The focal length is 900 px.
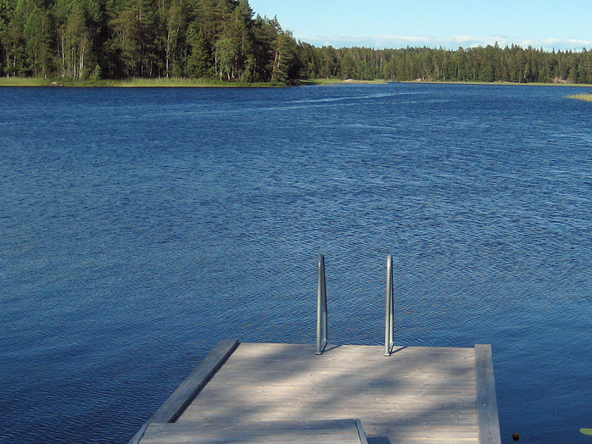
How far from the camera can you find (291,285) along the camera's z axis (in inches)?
518

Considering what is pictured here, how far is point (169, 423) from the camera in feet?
19.3

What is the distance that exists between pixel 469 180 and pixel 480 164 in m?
4.56

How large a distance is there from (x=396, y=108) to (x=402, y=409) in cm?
6504

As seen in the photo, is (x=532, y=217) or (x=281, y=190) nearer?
(x=532, y=217)

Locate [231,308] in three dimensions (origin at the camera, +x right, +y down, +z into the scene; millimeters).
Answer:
(-829, 1135, 11983)

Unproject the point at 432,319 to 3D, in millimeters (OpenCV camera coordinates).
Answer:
(1709, 1218, 11211)

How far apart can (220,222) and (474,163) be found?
46.8 ft

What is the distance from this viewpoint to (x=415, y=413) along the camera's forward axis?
21.0ft

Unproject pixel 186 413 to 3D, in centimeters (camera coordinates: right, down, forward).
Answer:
(-76, 134, 636)

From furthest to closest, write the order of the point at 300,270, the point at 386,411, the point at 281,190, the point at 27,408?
the point at 281,190, the point at 300,270, the point at 27,408, the point at 386,411

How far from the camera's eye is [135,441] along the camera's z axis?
542cm

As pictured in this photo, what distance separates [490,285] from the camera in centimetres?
1300

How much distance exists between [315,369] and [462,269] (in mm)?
7063

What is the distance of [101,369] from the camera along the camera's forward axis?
9623mm

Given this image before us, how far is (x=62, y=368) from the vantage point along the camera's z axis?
9697 millimetres

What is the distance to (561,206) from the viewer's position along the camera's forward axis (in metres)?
21.1

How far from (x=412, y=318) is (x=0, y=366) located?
4.78 meters

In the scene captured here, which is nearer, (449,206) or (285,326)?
(285,326)

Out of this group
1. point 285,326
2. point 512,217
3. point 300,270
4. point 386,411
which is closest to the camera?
point 386,411

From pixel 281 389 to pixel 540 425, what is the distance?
246 cm

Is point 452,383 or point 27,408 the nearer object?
point 452,383

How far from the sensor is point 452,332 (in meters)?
10.6
